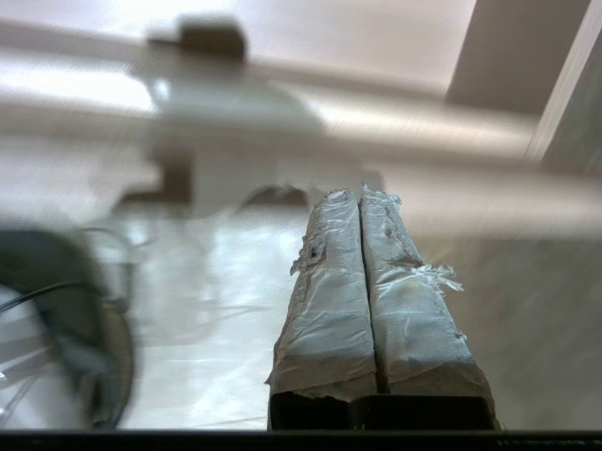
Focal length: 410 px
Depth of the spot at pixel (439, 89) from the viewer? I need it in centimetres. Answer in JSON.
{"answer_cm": 36.4}

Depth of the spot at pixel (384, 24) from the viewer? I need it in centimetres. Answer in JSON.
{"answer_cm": 32.7}

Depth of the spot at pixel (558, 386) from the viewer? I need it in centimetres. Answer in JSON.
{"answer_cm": 38.1}

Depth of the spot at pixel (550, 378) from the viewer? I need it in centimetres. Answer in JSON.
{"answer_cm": 38.9}

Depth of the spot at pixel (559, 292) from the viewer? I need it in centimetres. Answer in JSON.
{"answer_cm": 37.9}

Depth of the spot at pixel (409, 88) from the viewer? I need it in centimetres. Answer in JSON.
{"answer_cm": 36.2}

